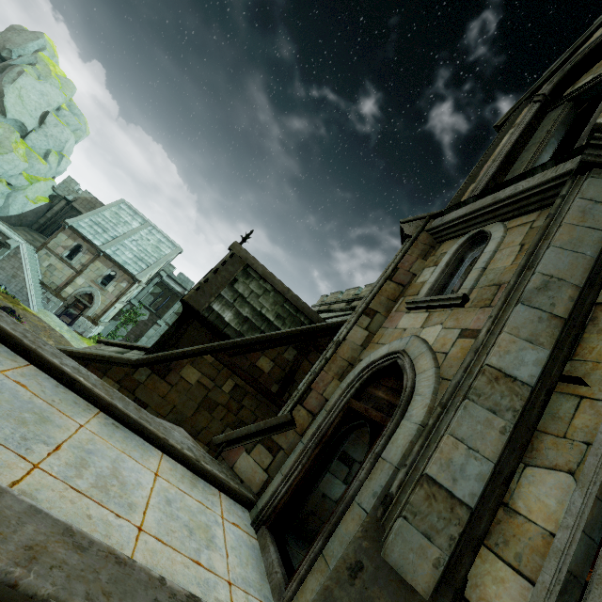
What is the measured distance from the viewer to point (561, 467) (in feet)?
9.62

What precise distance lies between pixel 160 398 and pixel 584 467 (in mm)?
9744

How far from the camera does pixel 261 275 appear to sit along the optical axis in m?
12.5

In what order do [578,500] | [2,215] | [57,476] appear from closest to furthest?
[578,500] → [57,476] → [2,215]

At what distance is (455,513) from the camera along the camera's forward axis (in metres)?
2.85

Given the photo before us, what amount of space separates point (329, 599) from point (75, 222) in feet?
122

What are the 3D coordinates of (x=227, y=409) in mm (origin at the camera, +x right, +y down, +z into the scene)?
(-2451, 3607, 9992)

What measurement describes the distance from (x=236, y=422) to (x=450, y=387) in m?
8.17

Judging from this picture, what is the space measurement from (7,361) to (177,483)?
3.15 m

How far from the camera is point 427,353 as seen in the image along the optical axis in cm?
489

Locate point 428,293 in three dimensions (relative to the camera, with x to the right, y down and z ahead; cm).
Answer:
(263, -16, 621)

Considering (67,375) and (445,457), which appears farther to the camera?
(67,375)

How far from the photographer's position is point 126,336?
113ft

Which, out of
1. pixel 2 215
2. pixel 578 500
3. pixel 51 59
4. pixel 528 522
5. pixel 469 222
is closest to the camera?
pixel 578 500

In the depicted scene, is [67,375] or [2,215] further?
[2,215]

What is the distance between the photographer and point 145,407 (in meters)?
9.23

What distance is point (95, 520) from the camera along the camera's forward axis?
10.1ft

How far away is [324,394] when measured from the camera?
646 cm

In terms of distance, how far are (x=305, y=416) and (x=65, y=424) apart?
4.06 metres

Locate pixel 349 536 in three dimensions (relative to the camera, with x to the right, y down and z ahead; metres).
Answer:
(0.59, 2.85, 3.64)

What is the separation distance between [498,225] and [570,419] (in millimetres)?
4007

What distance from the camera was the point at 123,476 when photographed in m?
4.02

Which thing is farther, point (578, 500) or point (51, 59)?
point (51, 59)
